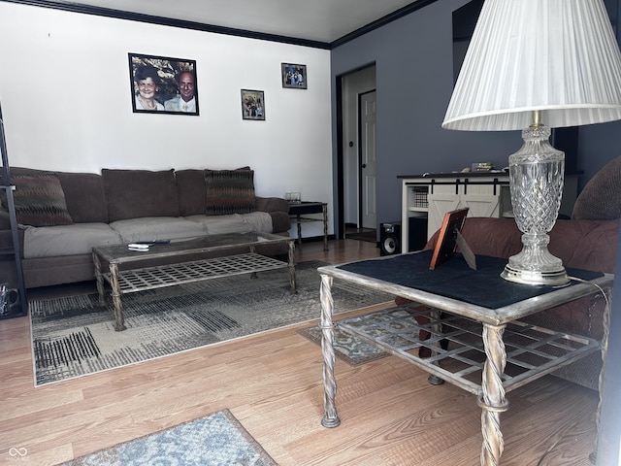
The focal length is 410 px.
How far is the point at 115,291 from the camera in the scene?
2248mm

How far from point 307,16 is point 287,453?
4194 mm

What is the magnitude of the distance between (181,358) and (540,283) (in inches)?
61.8

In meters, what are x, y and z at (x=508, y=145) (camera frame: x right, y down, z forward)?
(1.62, -0.72, 3.34)

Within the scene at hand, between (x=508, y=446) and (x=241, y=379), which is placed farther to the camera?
(x=241, y=379)

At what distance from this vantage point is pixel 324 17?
4.30 metres

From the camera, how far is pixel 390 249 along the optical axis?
4.09 meters

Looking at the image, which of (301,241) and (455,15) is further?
(301,241)

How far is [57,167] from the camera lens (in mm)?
3783

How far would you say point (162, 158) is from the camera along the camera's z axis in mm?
4273

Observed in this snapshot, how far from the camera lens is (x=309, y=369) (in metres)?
1.79

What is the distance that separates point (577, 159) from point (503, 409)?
2782mm

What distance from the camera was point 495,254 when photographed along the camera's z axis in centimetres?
158

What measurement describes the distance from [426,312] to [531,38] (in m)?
0.98

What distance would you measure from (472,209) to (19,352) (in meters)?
3.06

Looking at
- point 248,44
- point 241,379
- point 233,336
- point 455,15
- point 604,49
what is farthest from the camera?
point 248,44

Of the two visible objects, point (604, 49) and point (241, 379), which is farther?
point (241, 379)

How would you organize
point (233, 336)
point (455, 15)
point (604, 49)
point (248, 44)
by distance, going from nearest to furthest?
point (604, 49) → point (233, 336) → point (455, 15) → point (248, 44)

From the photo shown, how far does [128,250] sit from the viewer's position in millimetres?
2543

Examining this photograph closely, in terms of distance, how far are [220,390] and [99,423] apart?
1.41ft

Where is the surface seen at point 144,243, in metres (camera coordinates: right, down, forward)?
(-1.12, 0.07, 2.74)

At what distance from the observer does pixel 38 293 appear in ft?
10.2

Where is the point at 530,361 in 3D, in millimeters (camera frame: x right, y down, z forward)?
(890, 520, 1653)
